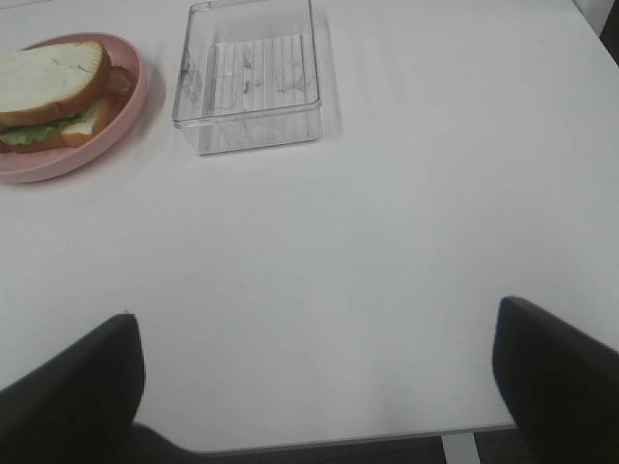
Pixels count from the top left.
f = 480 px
distance left right from fingers to the plate located at x=33, y=166? (in mm)

240 millimeters left

How far forward of the tool tip is the plate located at x=33, y=166, along the tool axis? (in mm)

~328 millimeters

